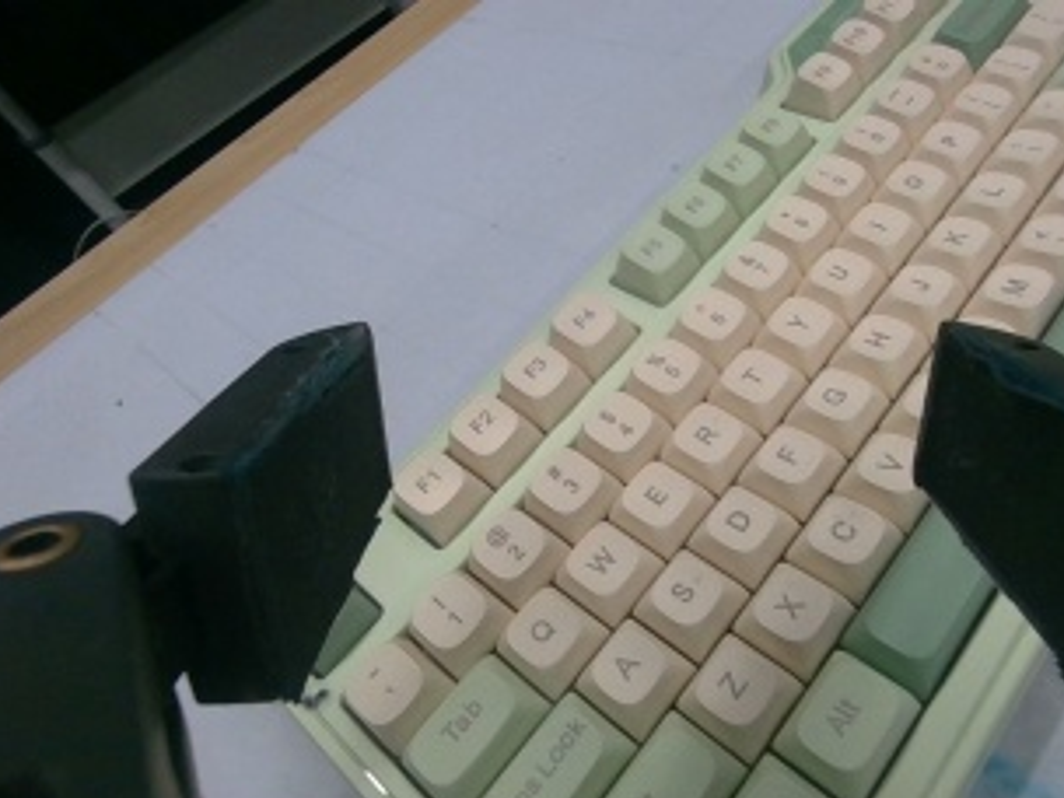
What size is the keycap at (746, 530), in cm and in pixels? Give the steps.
Physical size ≈ 1.6 cm
Edge pixels: (722, 565), (766, 502)
Size in the image = sqrt((766 - 722)^2 + (565 - 502)^2) = 77 px
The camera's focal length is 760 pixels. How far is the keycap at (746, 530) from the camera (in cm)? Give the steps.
Depth = focal length * physical size / size in the image = 760 * 1.6 / 77 = 15.8 cm
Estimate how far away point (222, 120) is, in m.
1.478
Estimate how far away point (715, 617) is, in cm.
15.1
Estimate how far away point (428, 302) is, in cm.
27.9
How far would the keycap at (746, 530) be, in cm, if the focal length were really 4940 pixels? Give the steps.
Depth = focal length * physical size / size in the image = 4940 * 1.6 / 77 = 102.6 cm
